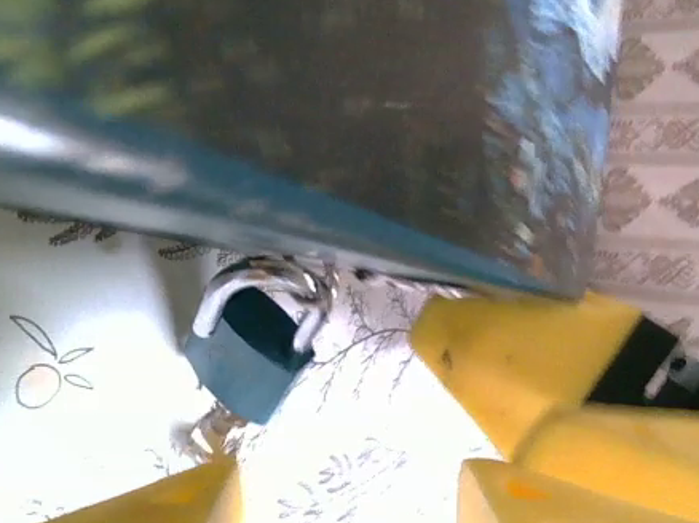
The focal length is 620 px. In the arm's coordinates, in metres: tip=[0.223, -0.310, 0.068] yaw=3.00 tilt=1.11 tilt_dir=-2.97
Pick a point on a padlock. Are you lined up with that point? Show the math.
Padlock: at (248, 351)
Spot straight below the gripper: (99, 420)
Offset right in the image: about 0.019 m
Offset up in the image: about 0.012 m
Image right, in the arm's axes = (cos(yaw), sin(yaw)) = (cos(3.00), sin(3.00)) = (-0.990, 0.141)
Image up, in the arm's axes = (-sin(yaw), cos(yaw)) = (-0.141, -0.990)
Move = offset right * image right + offset up * image up = 0.019 * (-0.990, 0.141) + 0.012 * (-0.141, -0.990) = (-0.021, -0.009) m
Goal = tip + move = (0.223, -0.310) + (-0.021, -0.009) = (0.202, -0.319) m
Length of the move = sqrt((-0.021)^2 + (-0.009)^2) = 0.023 m
Lined up (within 0.02 m)? 0.023 >= 0.02, so no
